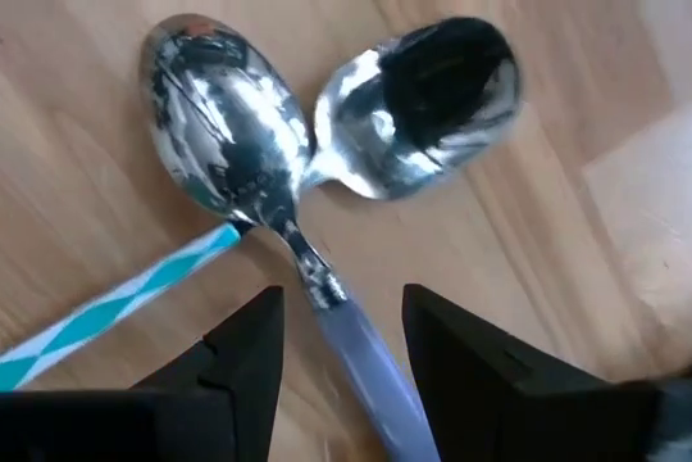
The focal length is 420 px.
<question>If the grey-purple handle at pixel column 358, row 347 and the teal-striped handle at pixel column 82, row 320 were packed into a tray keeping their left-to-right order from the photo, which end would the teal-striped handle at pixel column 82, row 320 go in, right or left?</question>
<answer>Left.</answer>
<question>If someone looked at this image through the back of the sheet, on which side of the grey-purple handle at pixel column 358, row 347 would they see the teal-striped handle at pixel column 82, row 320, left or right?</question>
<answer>Right.</answer>
